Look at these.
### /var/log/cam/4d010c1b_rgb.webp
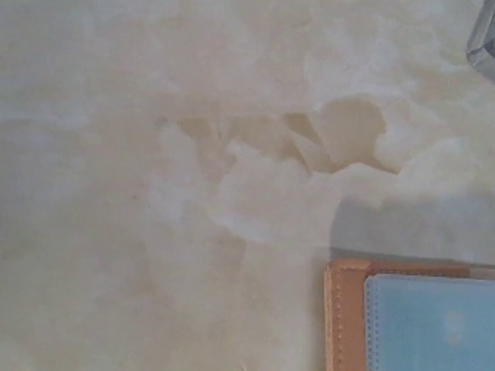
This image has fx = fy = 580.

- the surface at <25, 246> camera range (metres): 0.150
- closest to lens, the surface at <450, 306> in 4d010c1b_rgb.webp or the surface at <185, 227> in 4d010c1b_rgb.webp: surface at <185, 227> in 4d010c1b_rgb.webp
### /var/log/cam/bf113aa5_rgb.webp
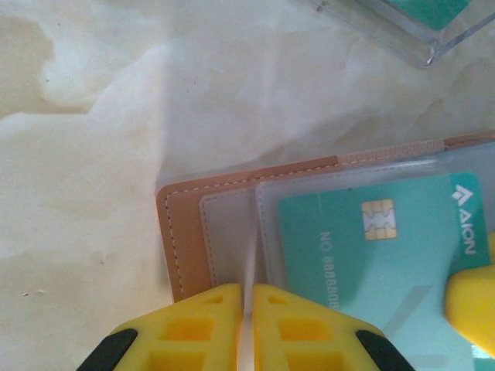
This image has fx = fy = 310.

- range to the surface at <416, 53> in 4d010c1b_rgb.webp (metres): 0.223
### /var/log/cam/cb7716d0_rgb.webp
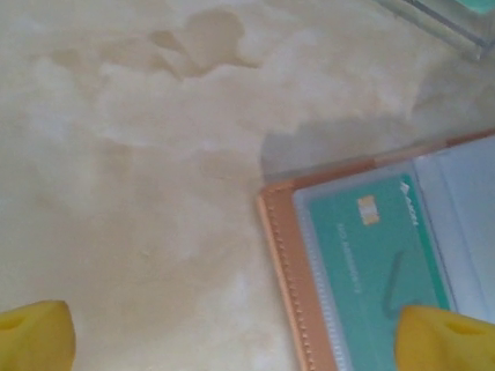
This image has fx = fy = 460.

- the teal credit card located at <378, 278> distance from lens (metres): 0.182
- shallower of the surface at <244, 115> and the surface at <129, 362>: surface at <129, 362>
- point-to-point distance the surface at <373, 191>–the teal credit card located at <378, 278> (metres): 0.035
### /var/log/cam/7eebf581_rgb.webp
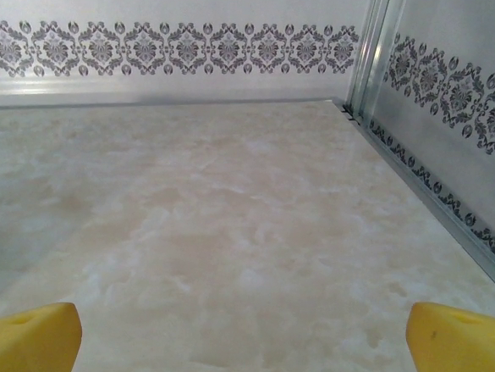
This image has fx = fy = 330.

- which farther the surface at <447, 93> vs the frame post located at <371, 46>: frame post located at <371, 46>
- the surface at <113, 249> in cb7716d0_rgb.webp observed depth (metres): 0.152
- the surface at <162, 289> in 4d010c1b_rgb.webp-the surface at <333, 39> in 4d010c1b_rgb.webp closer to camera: surface at <162, 289> in 4d010c1b_rgb.webp
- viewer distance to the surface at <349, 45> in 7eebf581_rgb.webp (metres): 0.520
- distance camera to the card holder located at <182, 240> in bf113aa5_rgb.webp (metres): 0.089
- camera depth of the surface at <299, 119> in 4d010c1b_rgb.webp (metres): 0.195
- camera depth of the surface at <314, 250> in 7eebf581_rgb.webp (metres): 0.273
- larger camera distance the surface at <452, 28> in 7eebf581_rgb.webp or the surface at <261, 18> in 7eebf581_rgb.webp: surface at <261, 18> in 7eebf581_rgb.webp
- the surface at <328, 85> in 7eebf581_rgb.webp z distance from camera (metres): 0.550
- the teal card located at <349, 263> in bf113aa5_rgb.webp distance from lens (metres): 0.086
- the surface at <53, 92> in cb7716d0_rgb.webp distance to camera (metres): 0.151
